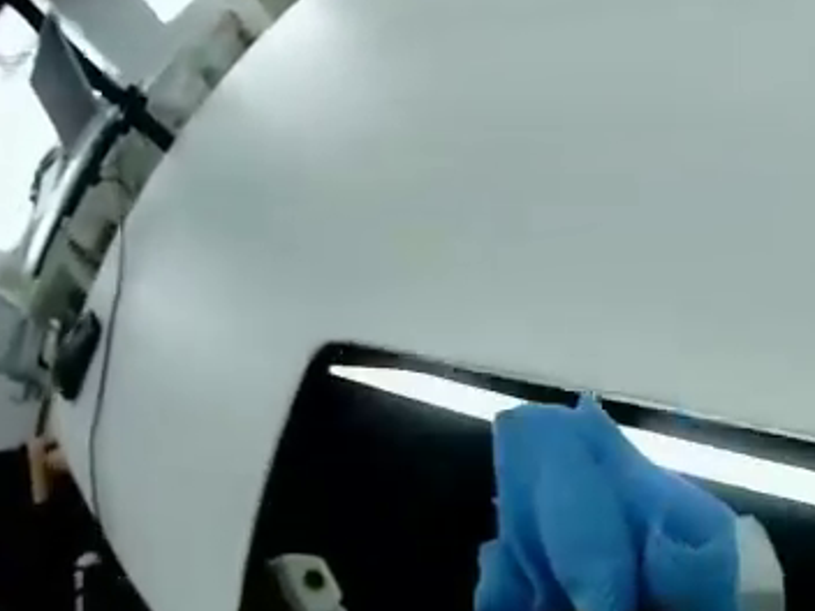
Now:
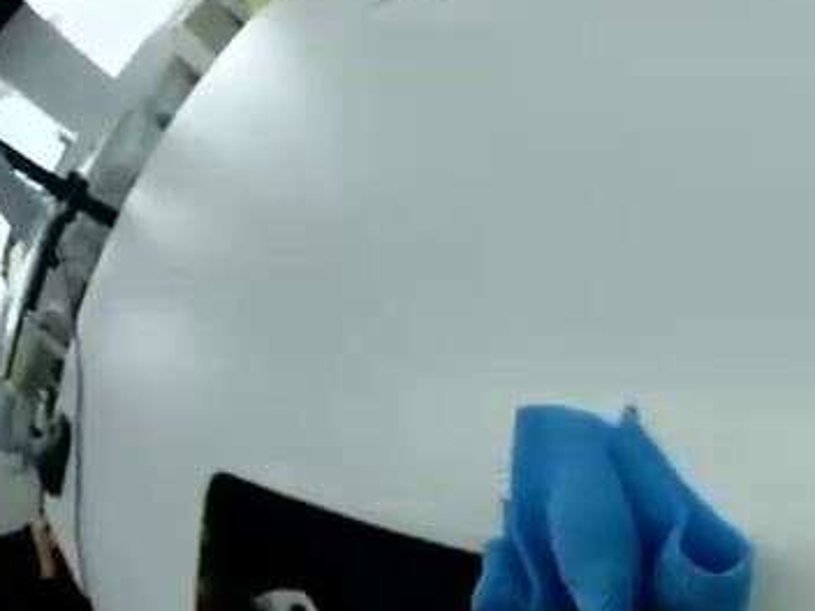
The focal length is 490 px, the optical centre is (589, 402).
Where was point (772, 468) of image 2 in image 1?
out of view
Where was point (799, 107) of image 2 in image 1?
out of view
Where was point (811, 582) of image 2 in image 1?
out of view
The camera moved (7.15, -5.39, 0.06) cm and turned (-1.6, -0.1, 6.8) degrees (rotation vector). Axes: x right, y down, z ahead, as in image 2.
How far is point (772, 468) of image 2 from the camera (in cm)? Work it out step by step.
Same point in image 1: out of view, so can't triangulate
Depth ≈ 13.2 cm
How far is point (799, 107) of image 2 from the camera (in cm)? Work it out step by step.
Same point in image 1: out of view, so can't triangulate
Depth ≈ 16.0 cm
